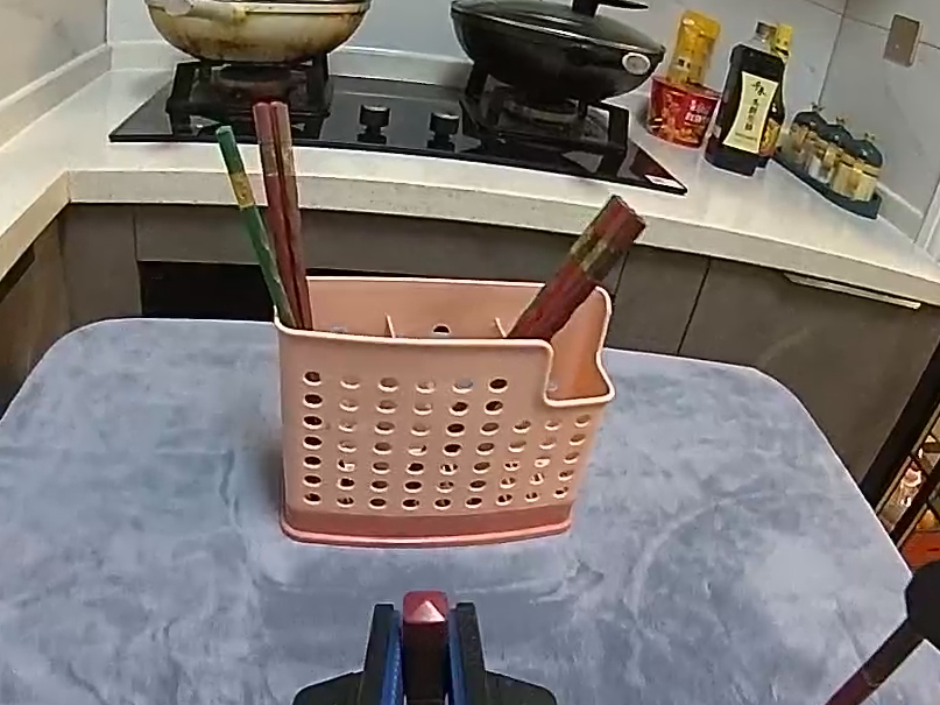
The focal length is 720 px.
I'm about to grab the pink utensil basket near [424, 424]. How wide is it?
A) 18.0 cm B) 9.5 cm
A)
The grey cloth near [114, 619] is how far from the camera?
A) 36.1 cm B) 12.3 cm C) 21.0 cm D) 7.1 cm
A)
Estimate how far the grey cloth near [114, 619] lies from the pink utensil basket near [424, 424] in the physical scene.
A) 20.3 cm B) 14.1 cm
A)
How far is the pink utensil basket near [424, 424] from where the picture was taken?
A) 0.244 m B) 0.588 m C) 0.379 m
C)
